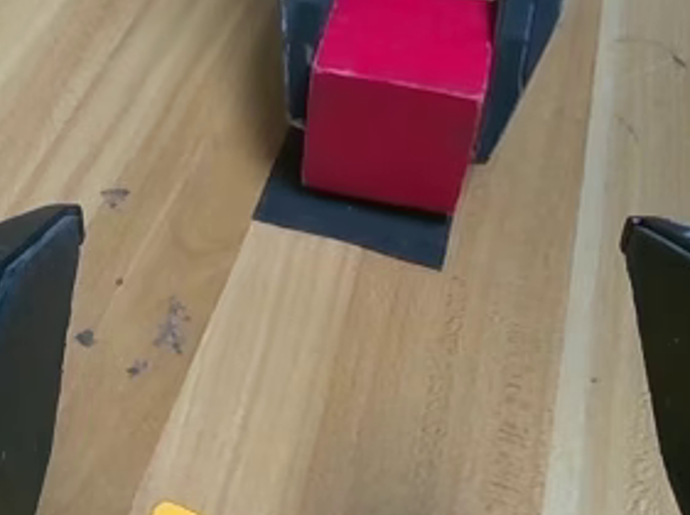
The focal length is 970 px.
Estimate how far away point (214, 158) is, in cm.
25.8
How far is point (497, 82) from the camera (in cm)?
23.6
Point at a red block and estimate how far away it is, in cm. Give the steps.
Position in the image: (401, 67)
Endpoints: (314, 78), (482, 109)
Size in pixels = sqrt((482 - 314)^2 + (109 - 78)^2) = 171 px
Physical size ≈ 3.9 cm
Distance from the camera = focal length * physical size / size in pixels = 970 * 3.9 / 171 = 22.1 cm
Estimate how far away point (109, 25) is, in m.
0.292
